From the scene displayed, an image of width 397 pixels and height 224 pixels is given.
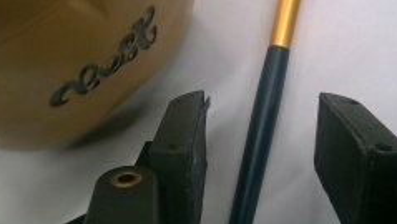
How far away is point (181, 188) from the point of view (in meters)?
0.072

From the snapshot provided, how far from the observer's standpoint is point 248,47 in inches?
4.94

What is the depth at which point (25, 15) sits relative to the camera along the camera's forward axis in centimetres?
6.4

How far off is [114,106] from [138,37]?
0.095 feet

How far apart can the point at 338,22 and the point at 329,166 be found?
6.1 cm

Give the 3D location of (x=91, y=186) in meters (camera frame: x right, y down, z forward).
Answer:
(-0.034, 0.024, 0.118)

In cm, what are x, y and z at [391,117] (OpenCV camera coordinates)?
(6.5, 0.2, 11.6)

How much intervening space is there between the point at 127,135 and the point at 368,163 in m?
0.077

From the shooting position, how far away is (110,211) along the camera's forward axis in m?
0.061

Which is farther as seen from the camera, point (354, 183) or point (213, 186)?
point (213, 186)

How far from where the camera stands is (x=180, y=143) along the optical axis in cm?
7.5

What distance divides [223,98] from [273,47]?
0.078ft

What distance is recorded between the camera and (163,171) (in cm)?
7.2

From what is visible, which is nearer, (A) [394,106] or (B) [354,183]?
(B) [354,183]

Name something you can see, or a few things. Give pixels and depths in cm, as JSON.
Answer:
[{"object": "pot", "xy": [40, 19], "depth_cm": 6.7}, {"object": "brush", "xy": [264, 110], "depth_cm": 11.4}]

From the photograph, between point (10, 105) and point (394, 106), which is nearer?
point (10, 105)

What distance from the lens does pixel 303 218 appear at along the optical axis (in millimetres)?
111

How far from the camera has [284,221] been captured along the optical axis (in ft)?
0.363
